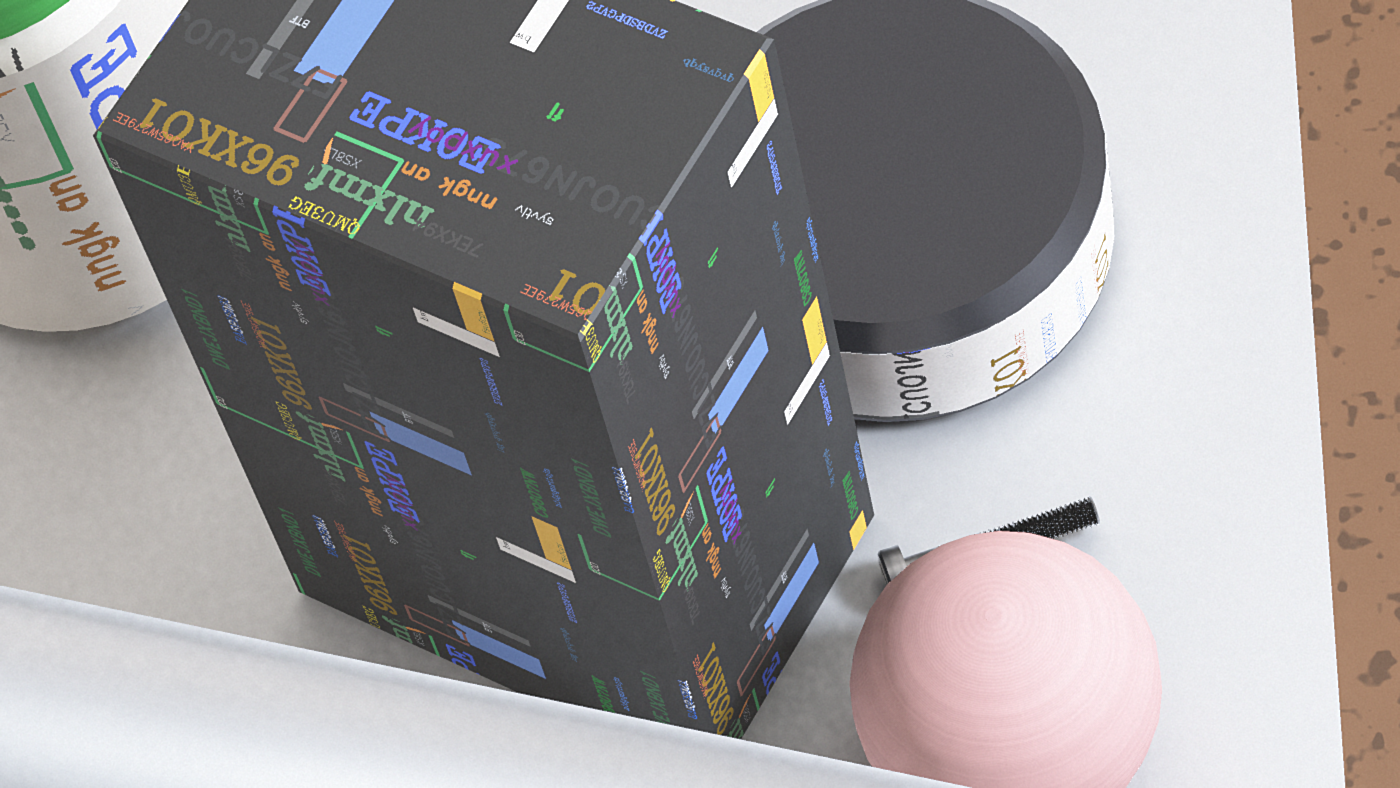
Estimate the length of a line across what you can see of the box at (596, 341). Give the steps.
True size ≈ 11.4 cm
Edges: (222, 421), (827, 293)
Size in pixels = sqrt((827 - 222)^2 + (421 - 293)^2) = 618 px
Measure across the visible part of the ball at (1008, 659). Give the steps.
True size ≈ 5.5 cm
Edges: (853, 659), (1157, 659)
Size in pixels = 1157 - 853 = 304 px
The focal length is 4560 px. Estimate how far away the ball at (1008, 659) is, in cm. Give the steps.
Distance from the camera = focal length * true size / size in pixels = 4560 * 5.5 / 304 = 82.5 cm
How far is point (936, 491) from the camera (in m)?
0.886
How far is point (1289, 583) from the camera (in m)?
0.866
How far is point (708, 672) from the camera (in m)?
0.833
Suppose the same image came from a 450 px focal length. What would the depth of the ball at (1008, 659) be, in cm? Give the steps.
Distance from the camera = focal length * true size / size in pixels = 450 * 5.5 / 304 = 8.1 cm
